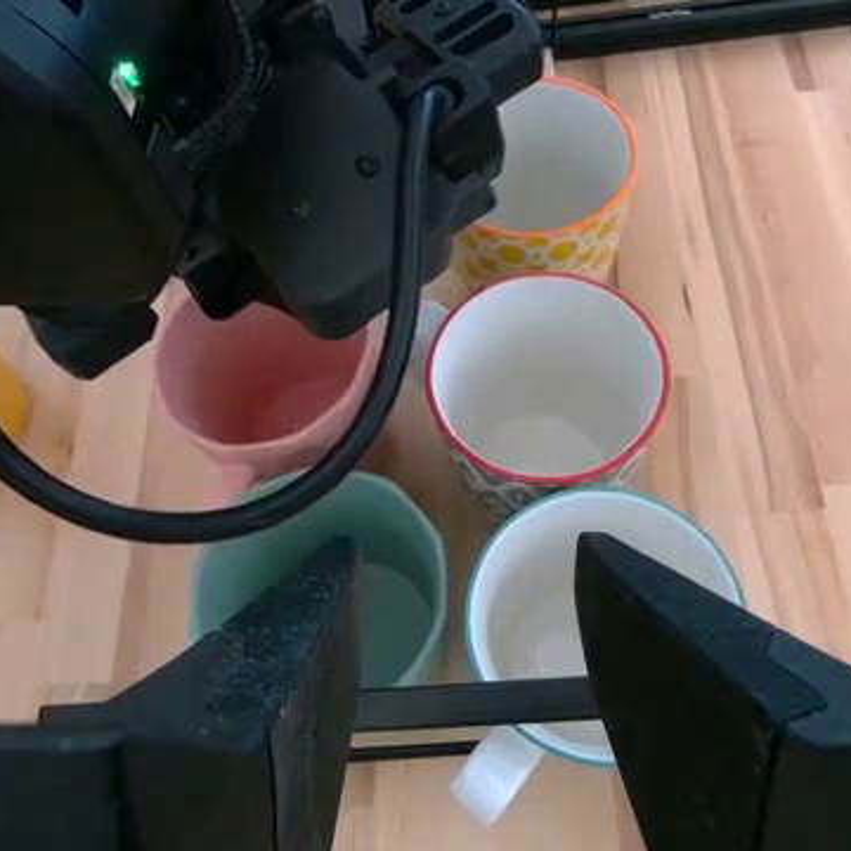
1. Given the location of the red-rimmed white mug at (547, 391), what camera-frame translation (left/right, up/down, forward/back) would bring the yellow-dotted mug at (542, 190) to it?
right: 0.1 cm, down: 9.3 cm and back: 0.5 cm
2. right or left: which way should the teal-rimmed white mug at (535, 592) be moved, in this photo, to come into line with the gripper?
left
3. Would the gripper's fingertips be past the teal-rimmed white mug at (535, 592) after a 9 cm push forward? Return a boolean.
false
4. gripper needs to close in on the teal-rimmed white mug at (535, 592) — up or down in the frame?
down
